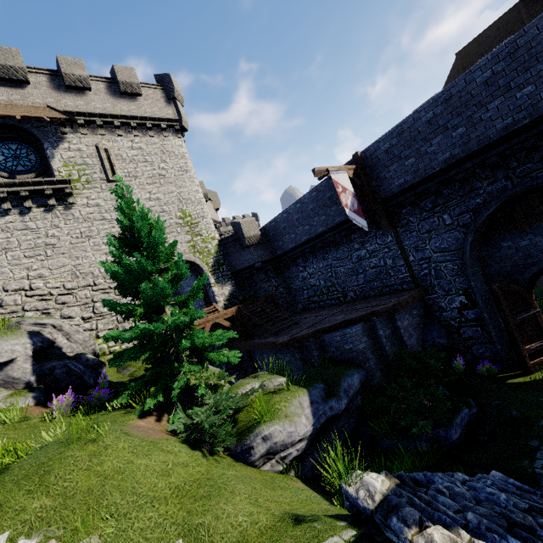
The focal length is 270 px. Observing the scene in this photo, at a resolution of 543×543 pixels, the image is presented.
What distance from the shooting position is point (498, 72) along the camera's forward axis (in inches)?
342

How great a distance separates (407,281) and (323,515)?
10966 mm

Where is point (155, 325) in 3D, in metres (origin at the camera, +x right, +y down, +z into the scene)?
(-3.39, 1.58, 7.95)

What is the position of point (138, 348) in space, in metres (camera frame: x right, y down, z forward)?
(-3.94, 2.28, 8.06)

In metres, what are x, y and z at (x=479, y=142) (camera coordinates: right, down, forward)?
(7.27, -4.49, 9.48)

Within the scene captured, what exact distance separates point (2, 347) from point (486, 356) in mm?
17514

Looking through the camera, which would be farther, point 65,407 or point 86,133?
point 86,133

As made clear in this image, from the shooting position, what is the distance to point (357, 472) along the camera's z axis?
4.77 meters

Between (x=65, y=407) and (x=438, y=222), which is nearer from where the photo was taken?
(x=65, y=407)

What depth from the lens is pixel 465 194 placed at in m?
10.6

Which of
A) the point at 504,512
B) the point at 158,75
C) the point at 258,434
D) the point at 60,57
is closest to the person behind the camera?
the point at 504,512

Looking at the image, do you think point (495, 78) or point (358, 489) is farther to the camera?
point (495, 78)

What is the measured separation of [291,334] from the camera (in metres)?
12.5

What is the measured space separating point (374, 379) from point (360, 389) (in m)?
1.27

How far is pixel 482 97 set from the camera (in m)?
9.13

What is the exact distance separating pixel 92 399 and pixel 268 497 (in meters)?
6.17

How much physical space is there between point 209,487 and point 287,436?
7.29 feet

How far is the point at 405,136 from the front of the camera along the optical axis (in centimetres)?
1127

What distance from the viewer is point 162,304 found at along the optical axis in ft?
27.9

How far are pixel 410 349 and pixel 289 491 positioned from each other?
8179mm

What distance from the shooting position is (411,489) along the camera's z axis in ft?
14.6

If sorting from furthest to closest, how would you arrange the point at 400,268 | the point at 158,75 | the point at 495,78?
the point at 158,75 > the point at 400,268 > the point at 495,78

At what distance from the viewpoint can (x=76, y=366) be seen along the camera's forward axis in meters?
9.54
